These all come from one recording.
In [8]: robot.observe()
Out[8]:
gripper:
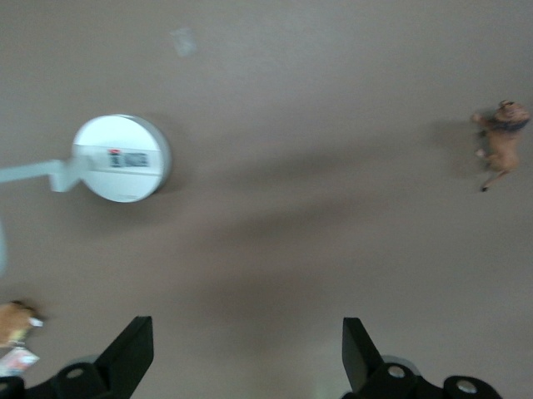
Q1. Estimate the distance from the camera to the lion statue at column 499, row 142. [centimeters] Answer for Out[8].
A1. In camera coordinates, the lion statue at column 499, row 142 has a depth of 42.9cm.

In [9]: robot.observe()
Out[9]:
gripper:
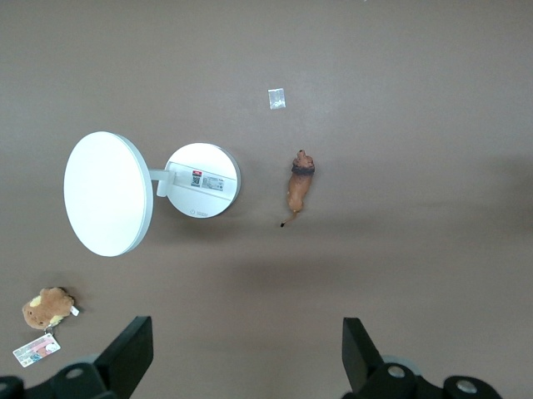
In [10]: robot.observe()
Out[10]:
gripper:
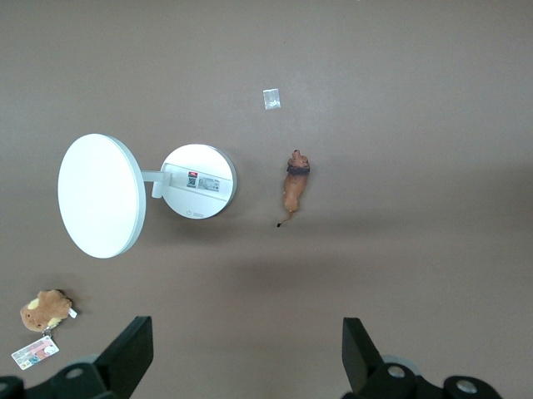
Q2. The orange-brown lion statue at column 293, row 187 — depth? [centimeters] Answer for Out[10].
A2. From where the picture was taken, the orange-brown lion statue at column 293, row 187 is about 47.6cm away.

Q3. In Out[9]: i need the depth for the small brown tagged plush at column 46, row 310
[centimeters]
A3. The distance from the camera to the small brown tagged plush at column 46, row 310 is 55.2cm.

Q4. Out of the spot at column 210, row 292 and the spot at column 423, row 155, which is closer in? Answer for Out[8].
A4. In the depth comparison of the spot at column 210, row 292 and the spot at column 423, row 155, the closer one is the spot at column 423, row 155.

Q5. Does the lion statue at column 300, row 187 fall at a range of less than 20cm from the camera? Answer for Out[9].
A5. No.

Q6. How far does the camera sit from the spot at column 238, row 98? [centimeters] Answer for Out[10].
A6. The camera sees the spot at column 238, row 98 at a depth of 50.9cm.

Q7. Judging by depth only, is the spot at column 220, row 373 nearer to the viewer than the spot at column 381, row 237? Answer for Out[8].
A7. No.

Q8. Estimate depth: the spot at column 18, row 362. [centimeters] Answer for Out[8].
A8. Relative to the camera, the spot at column 18, row 362 sits at a depth of 57.7cm.

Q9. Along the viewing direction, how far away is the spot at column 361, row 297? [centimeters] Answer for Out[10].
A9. The distance between the lens and the spot at column 361, row 297 is 54.4cm.

